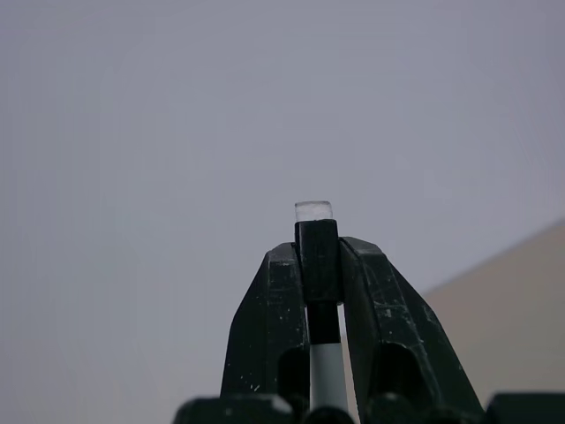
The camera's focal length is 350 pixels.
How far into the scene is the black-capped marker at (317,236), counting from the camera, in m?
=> 0.097 m
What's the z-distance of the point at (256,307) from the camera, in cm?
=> 7.0 cm
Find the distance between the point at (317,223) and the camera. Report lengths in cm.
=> 9.9 cm
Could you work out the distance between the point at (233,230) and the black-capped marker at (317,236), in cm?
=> 51.0 cm
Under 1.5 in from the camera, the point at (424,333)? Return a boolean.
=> False
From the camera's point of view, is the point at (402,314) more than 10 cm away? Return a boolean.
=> False
